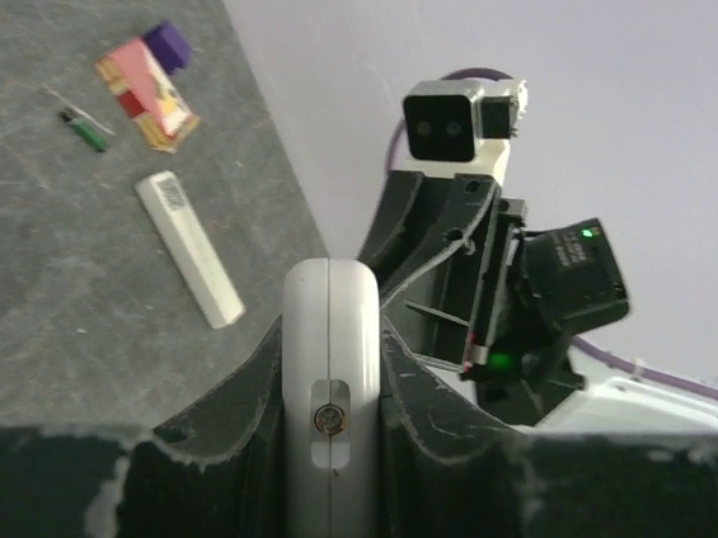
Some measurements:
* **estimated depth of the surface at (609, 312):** 13.7in
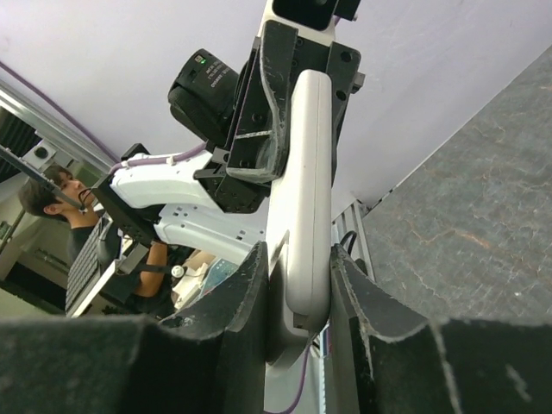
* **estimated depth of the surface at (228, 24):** 26.7in
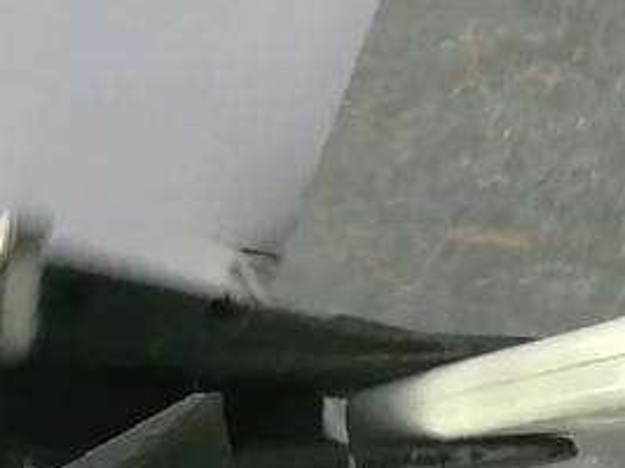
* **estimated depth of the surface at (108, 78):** 31.0in
